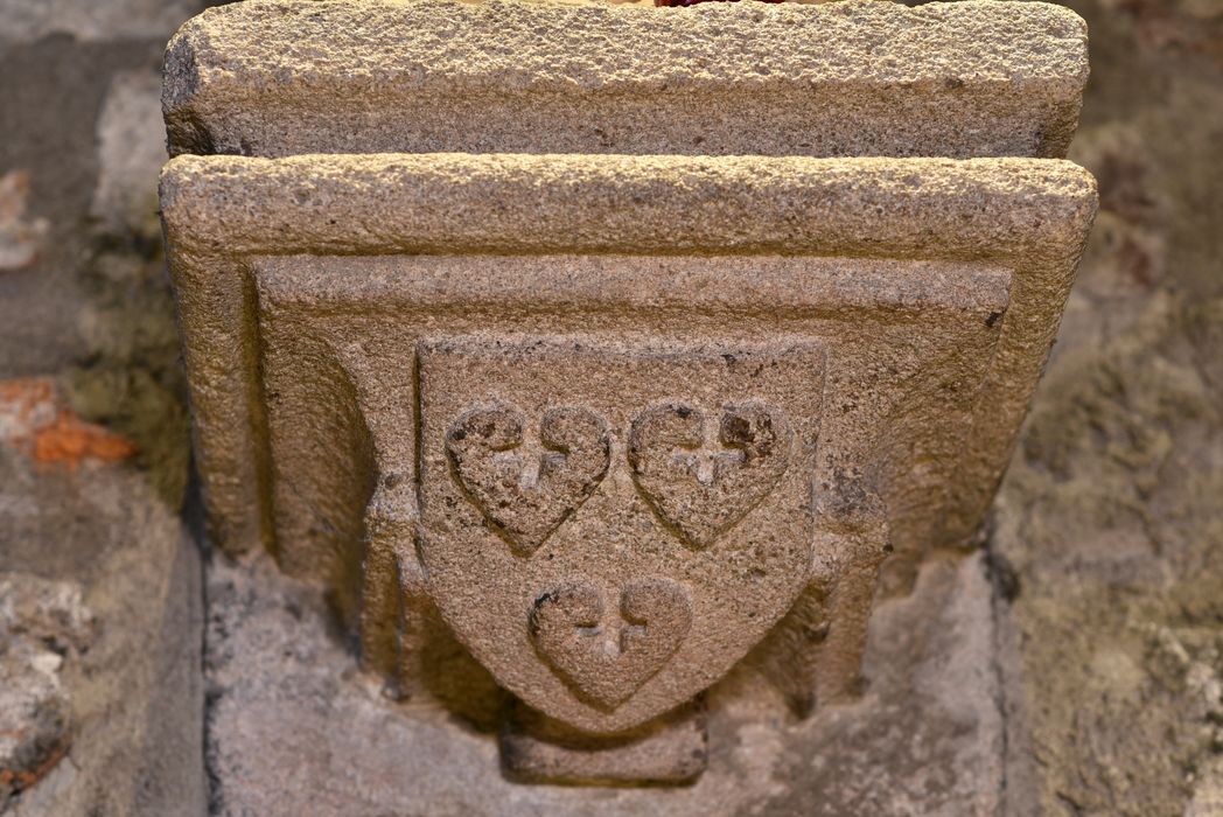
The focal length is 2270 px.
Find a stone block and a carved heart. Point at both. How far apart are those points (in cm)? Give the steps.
Stone block: at (610, 397), depth: about 113.6 cm
Carved heart: at (608, 644), depth: about 115.9 cm
Offset in the image plane: about 12.7 cm
Depth offset = 115.9 - 113.6 = 2.3 cm
Straight-line distance = sqrt(offset in the image plane^2 + depth offset^2) = sqrt(12.7^2 + 2.3^2) = 12.9 cm
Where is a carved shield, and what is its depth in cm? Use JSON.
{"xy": [613, 514], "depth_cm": 114.7}
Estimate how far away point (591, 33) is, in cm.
111.4
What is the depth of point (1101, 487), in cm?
148.0
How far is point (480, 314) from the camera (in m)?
1.128
